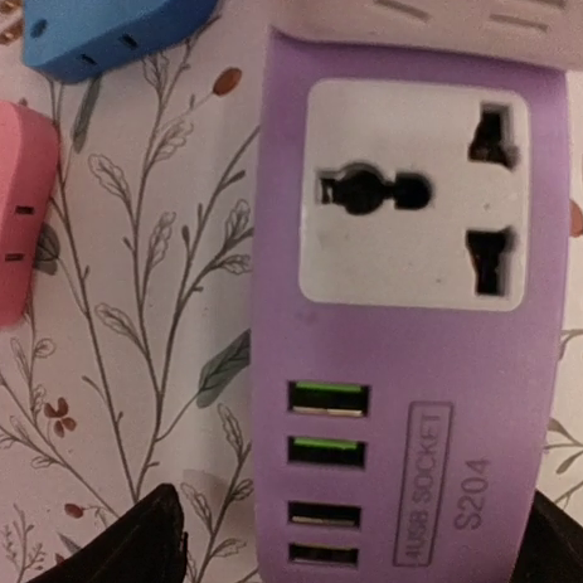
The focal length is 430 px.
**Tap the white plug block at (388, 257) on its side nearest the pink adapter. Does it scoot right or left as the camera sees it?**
right

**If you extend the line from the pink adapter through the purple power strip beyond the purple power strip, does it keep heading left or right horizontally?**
right

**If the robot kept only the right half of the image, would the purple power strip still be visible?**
yes

